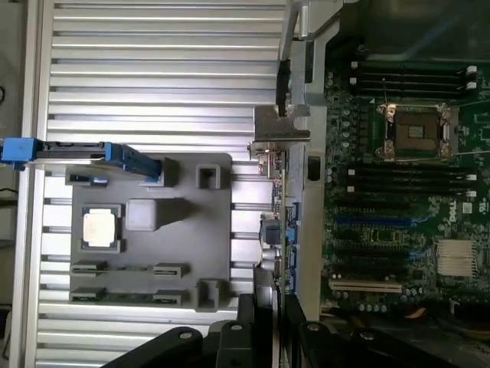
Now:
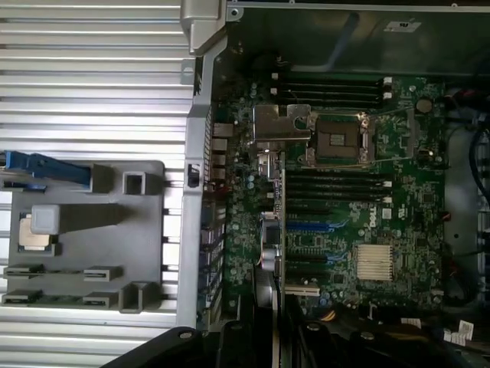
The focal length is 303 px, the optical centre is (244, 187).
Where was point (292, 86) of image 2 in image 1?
[369, 75]
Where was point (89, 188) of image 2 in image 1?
[160, 182]
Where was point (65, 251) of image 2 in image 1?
[129, 248]
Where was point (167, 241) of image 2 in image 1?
[234, 236]
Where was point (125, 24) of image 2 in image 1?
[188, 9]
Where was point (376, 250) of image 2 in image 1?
[457, 245]
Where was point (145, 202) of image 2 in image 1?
[212, 196]
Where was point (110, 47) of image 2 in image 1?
[172, 33]
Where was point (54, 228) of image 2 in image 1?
[151, 224]
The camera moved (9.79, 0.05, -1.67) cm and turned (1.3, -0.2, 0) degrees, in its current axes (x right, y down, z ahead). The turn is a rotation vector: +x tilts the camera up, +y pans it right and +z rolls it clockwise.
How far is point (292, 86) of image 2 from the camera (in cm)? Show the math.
In image 1: (369, 75)
Lens distortion: small
With the camera's turn undone = (369, 75) rotated by (-1.3, 0.2, 0) degrees = (369, 83)
Shift in x = 369 − 292 = 77 px
Pixels from centre = 369 − 244 = 125 px
Depth = (focal length × move right − pixels from centre × move ahead) ÷ shift = (303 × 9.79 − 125 × (-1.67)) ÷ 77 = (2966.37 − (-208.75)) ÷ 77 = 3175.12 ÷ 77 = 41.2 cm
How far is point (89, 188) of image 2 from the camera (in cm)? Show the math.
In image 1: (160, 182)
Lens distortion: small
With the camera's turn undone = (160, 182) rotated by (-1.3, 0.2, 0) degrees = (161, 189)
Shift in x = 161 − 89 = 72 px
Pixels from centre = 161 − 244 = -83 px
Depth = (focal length × move right − pixels from centre × move ahead) ÷ shift = (303 × 9.79 − (-83) × (-1.67)) ÷ 72 = (2966.37 − 138.61) ÷ 72 = 2827.76 ÷ 72 = 39.3 cm
